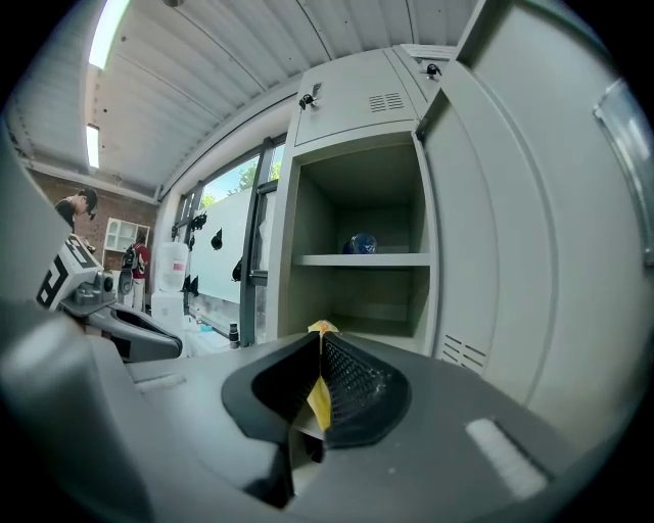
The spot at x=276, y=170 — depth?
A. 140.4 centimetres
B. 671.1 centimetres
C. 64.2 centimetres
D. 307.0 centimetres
A. 140.4 centimetres

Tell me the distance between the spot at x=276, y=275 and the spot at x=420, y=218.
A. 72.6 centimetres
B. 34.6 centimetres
B. 34.6 centimetres

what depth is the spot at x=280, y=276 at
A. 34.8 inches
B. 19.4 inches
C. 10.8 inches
C. 10.8 inches

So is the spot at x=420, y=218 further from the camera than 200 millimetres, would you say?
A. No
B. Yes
B. Yes

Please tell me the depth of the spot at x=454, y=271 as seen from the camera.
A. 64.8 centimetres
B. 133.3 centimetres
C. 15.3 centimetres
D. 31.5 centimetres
C. 15.3 centimetres

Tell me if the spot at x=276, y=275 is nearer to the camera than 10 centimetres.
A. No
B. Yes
A. No

